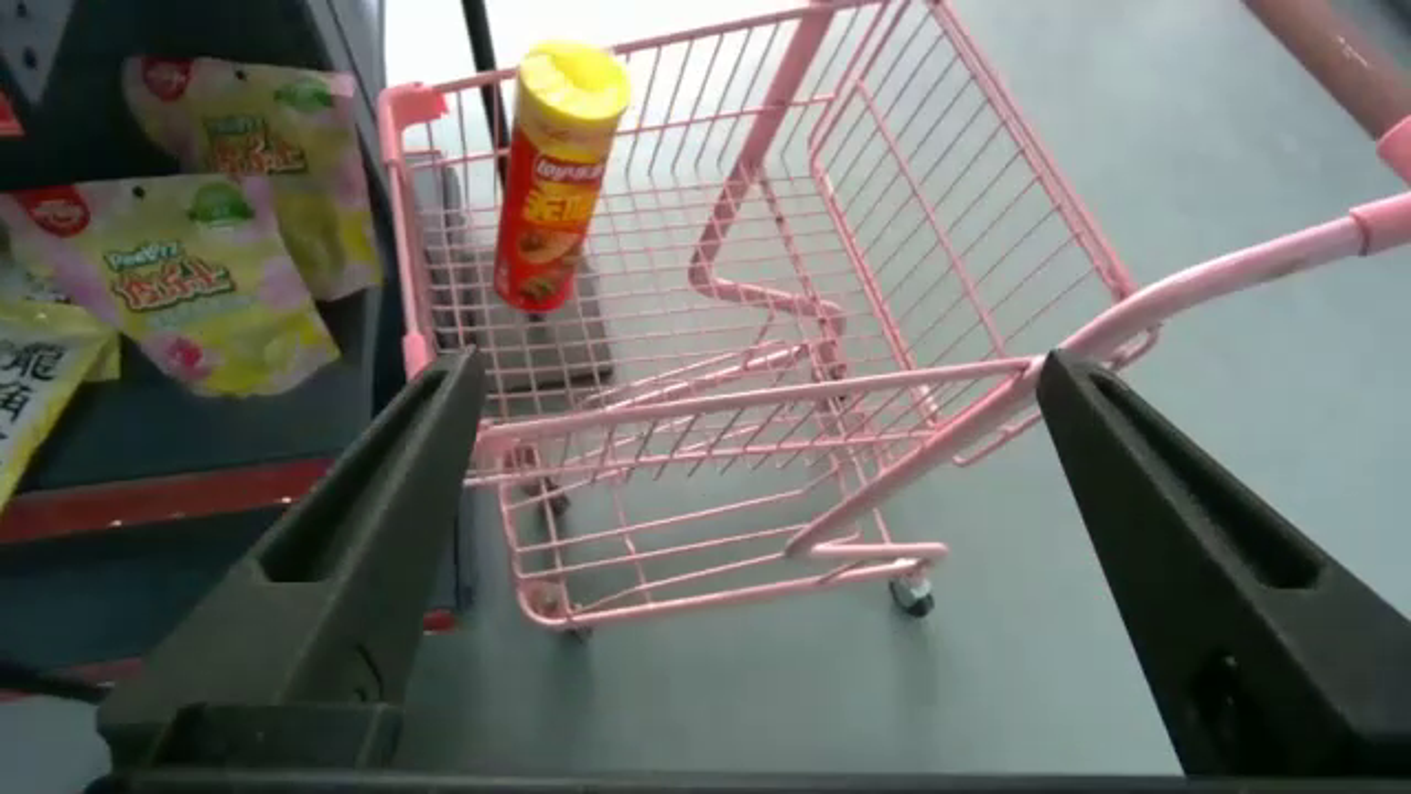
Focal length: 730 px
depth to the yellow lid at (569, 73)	44.0 cm
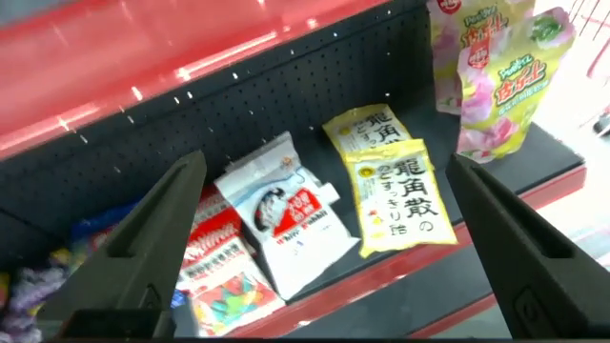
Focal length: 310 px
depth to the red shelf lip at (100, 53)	12.0 cm
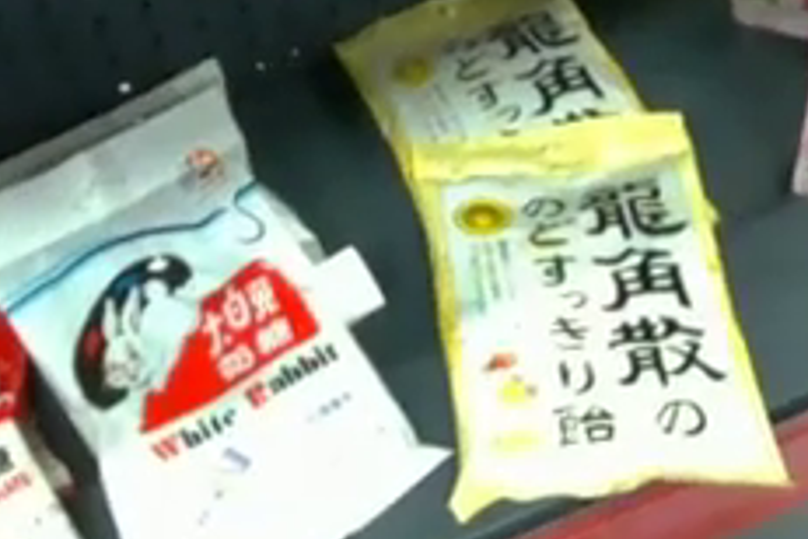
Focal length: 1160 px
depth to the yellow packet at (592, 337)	48.7 cm
